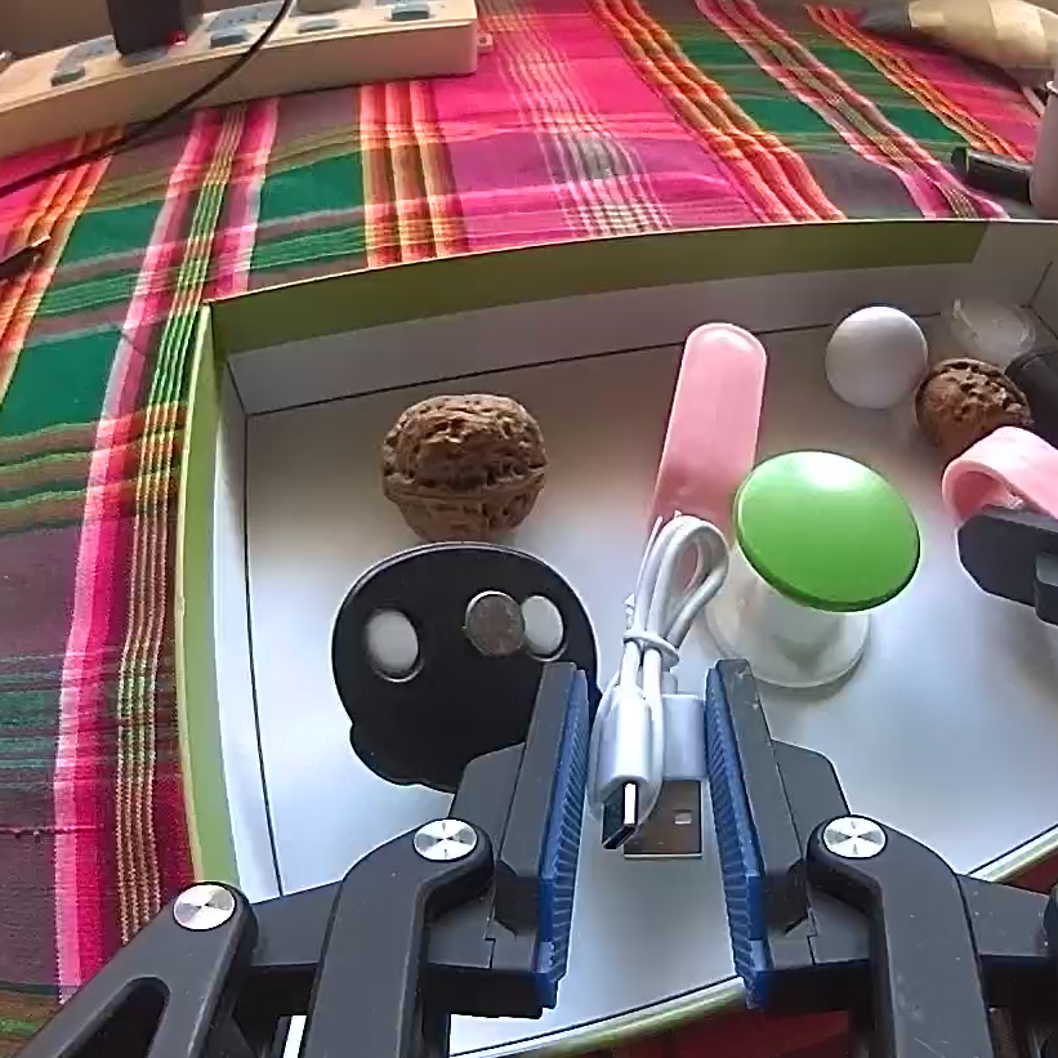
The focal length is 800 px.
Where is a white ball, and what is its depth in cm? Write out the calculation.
Pixel: (874, 348)
Opposite edges: (876, 306), (876, 409)
Size in pixels = 409 − 306 = 103 px
Actual size ≈ 2.5 cm
Depth = focal length × actual size ÷ size in pixels = 800 × 2.5 ÷ 103 = 19.4 cm
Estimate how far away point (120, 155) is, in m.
0.257
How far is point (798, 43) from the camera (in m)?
0.389
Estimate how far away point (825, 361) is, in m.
0.205
